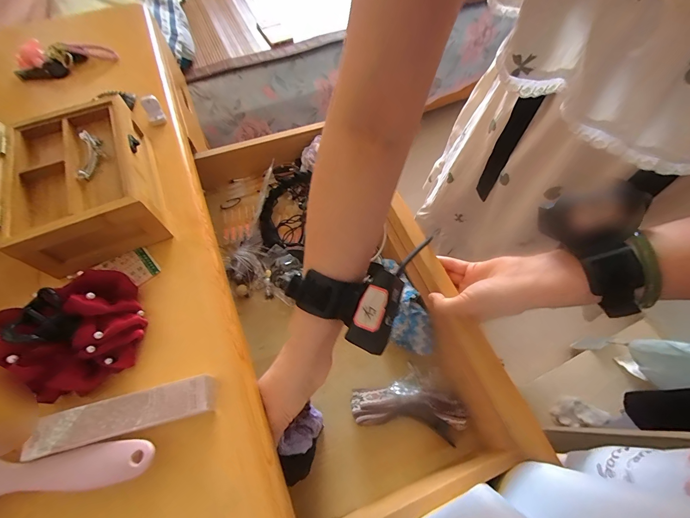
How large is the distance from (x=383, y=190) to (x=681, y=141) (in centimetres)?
20.7

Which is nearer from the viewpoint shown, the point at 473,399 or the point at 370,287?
the point at 370,287

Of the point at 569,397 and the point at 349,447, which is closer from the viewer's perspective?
the point at 349,447

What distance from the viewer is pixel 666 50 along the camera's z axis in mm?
174

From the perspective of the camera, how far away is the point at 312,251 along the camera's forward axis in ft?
0.872

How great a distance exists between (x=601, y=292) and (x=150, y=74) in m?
1.274

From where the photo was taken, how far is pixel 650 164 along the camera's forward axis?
0.242 meters

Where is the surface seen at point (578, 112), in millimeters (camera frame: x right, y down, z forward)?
(192, -120, 250)

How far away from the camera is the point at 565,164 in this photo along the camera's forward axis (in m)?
0.369

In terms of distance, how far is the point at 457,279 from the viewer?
1.185 feet

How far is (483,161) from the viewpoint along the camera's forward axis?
48.5 cm

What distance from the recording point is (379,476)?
13.60 inches

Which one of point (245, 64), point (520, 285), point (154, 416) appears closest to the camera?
point (154, 416)

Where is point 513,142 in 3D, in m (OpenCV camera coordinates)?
(0.235, -0.163, 0.423)

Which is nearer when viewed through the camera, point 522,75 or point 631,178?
point 522,75

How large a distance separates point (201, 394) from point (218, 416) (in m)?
0.027

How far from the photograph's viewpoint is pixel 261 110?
100.4 cm

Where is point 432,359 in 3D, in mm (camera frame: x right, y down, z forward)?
(115, 133, 402)

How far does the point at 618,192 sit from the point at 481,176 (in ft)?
0.608

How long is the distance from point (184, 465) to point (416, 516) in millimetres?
208

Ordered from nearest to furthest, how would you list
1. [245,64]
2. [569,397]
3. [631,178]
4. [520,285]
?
[520,285], [631,178], [569,397], [245,64]

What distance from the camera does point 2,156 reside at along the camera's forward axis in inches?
12.46

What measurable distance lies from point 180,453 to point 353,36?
1.126 feet
